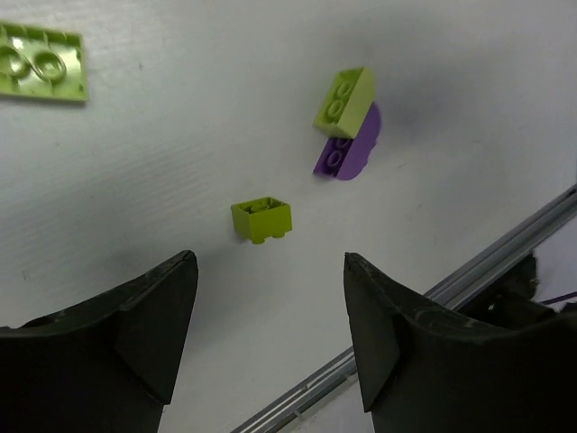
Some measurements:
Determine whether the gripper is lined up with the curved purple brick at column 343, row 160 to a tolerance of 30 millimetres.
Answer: No
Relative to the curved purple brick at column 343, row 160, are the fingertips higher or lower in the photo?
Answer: Lower
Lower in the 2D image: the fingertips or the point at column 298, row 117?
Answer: The fingertips
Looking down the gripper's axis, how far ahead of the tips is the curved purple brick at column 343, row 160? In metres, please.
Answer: 0.120
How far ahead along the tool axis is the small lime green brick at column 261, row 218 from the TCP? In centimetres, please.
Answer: 6.8
